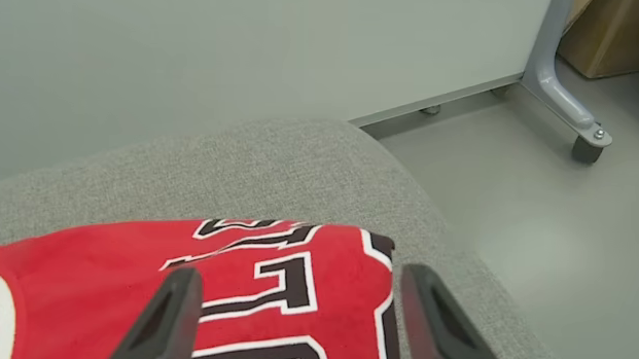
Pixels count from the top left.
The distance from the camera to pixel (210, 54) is 623 mm.
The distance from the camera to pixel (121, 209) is 306 mm.
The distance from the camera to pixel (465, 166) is 890 mm.
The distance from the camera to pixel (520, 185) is 859 mm.
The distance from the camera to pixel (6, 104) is 556 mm.
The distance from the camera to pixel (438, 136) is 943 mm.
